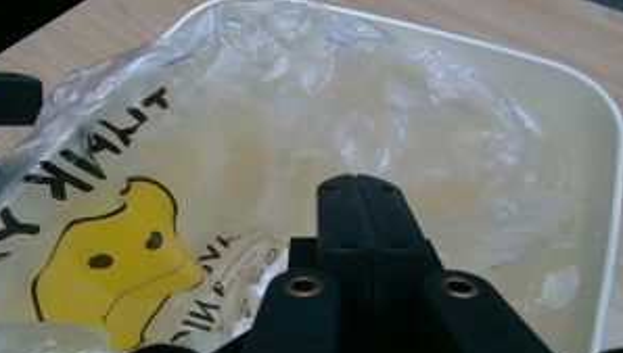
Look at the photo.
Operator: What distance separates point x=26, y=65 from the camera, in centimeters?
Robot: 39.0 centimeters from the camera.
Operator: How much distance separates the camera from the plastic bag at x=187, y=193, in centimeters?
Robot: 18.2 centimeters or so.
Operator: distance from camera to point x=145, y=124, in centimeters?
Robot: 15.6 centimeters from the camera.
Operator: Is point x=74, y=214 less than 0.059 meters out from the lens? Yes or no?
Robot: no
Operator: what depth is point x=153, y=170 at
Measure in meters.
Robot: The depth is 0.166 meters.
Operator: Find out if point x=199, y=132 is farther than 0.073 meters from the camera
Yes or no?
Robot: yes
